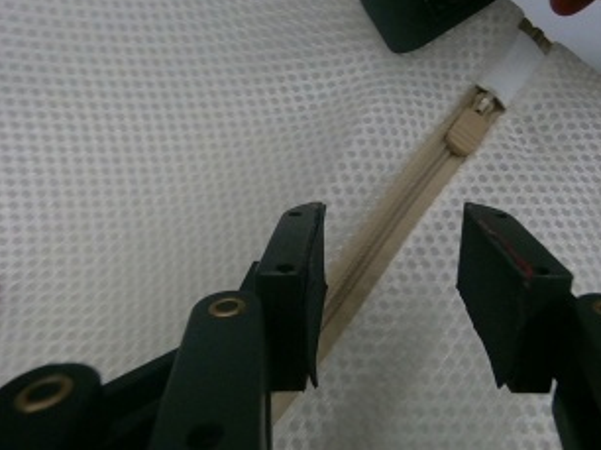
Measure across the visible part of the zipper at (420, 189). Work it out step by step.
Physical size ≈ 1.5 cm
Opposite edges: (400, 174), (433, 199)
Apparent size = sqrt((433 - 400)^2 + (199 - 174)^2) = 41 px
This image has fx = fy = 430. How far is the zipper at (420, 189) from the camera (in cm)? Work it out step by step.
Distance from the camera = focal length * physical size / apparent size = 430 * 1.5 / 41 = 15.7 cm
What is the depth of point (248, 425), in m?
0.050
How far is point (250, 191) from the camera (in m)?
0.166
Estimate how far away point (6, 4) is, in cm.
15.4
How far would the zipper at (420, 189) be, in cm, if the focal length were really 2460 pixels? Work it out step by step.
Distance from the camera = focal length * physical size / apparent size = 2460 * 1.5 / 41 = 90.0 cm
